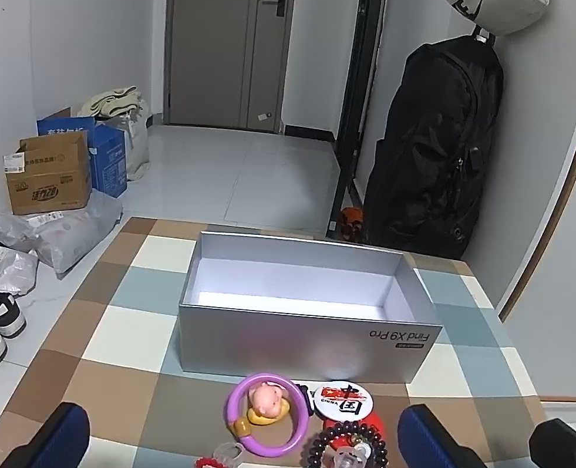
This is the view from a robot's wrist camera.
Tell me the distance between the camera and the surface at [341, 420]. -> 20.9 cm
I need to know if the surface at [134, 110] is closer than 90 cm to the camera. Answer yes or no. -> No
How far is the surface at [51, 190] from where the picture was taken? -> 94.8 cm
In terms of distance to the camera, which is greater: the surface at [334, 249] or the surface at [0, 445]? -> The surface at [334, 249]
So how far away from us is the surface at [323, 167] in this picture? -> 204.5 cm
